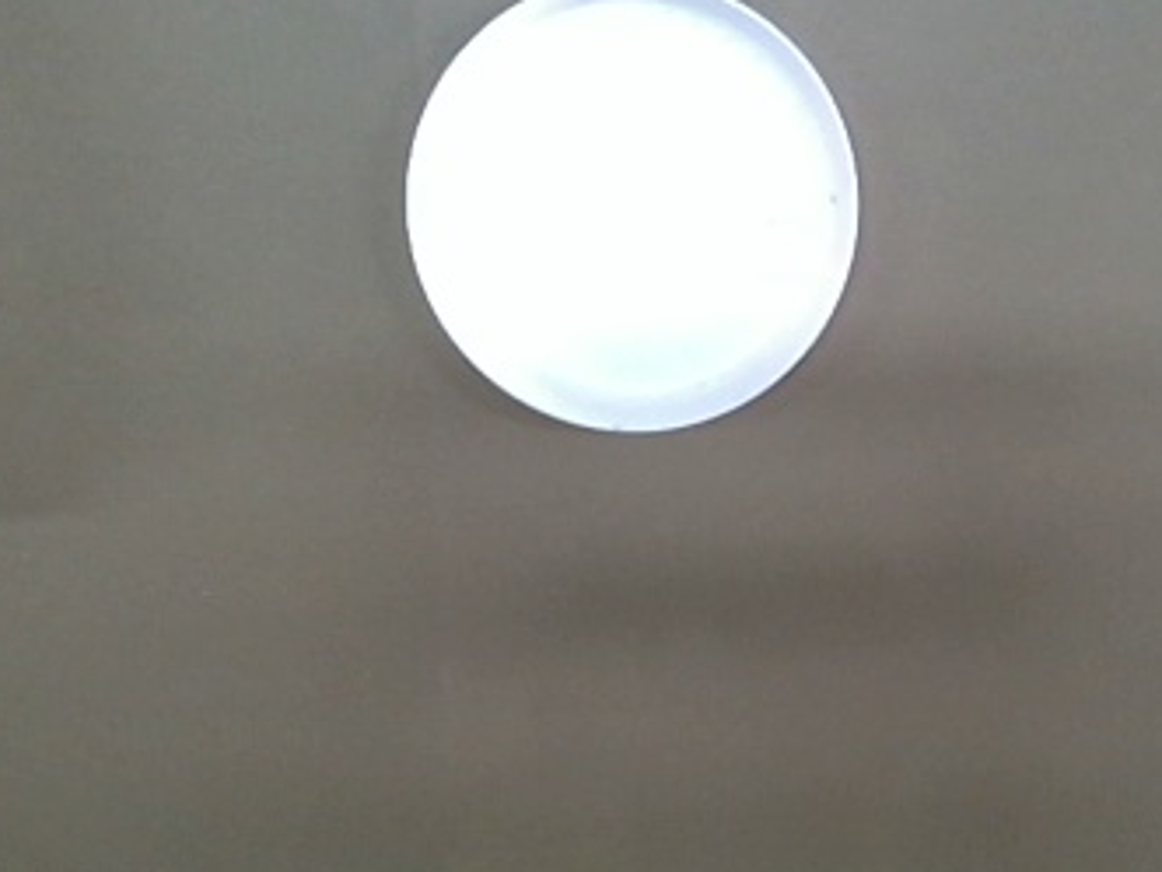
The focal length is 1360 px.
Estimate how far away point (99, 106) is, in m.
0.564
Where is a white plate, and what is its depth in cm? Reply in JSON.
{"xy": [628, 173], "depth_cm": 56.7}
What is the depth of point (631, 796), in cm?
65.9
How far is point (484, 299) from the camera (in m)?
0.581
